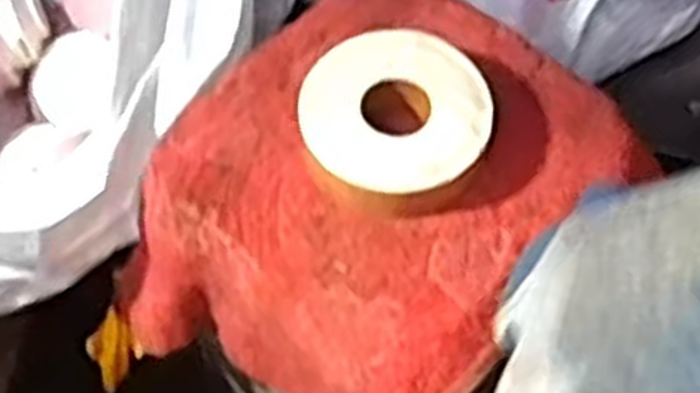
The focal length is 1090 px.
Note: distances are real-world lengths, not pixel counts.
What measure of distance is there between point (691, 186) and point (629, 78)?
91.3cm

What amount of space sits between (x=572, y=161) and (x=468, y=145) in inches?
2.64

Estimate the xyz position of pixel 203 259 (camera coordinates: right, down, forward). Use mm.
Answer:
(-79, 34, 591)

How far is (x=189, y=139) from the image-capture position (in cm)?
59.9

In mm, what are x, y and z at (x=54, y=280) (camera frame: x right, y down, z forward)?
(-175, 50, 649)

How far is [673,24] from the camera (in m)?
1.023

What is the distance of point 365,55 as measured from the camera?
580 mm

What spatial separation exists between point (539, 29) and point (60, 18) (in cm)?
54.6

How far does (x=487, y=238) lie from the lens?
56.6cm

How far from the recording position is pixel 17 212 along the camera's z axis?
573 millimetres

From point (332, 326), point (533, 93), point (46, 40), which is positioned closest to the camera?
point (332, 326)

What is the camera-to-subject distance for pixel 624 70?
1064 mm

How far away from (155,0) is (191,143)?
13.0cm

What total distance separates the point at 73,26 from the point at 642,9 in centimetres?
52.6

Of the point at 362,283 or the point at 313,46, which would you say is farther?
the point at 313,46

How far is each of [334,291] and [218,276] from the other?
78 millimetres

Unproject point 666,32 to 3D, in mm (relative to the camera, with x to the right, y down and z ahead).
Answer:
(299, -155, 1029)

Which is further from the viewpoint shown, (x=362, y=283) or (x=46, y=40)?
(x=46, y=40)

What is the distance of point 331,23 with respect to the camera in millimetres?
633

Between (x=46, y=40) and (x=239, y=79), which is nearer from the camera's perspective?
(x=239, y=79)

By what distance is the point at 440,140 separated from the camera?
1.820ft

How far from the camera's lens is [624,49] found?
1.040 meters

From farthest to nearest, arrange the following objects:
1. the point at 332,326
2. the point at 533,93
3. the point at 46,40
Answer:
the point at 46,40 > the point at 533,93 > the point at 332,326
